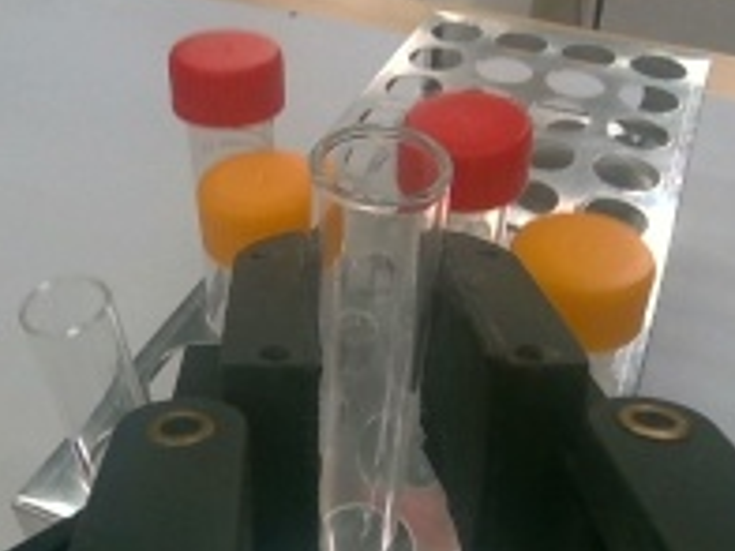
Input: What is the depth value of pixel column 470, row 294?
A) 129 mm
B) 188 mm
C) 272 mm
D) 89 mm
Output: D
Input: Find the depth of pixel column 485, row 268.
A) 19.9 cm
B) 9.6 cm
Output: B
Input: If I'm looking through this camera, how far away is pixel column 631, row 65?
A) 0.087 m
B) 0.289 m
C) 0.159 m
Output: B
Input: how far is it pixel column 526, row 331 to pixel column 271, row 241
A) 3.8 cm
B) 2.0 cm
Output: A
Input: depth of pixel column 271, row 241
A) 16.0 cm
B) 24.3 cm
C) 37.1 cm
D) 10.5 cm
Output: D
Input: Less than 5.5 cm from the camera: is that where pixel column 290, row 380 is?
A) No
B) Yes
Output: A
